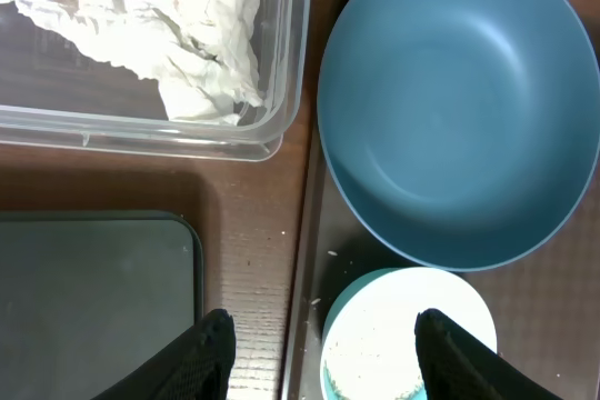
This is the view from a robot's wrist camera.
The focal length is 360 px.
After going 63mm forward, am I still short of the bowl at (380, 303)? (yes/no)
Yes.
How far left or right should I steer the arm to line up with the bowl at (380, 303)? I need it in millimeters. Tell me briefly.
Around 42mm to the right.
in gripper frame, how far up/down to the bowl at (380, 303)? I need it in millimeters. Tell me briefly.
Go 107mm down.
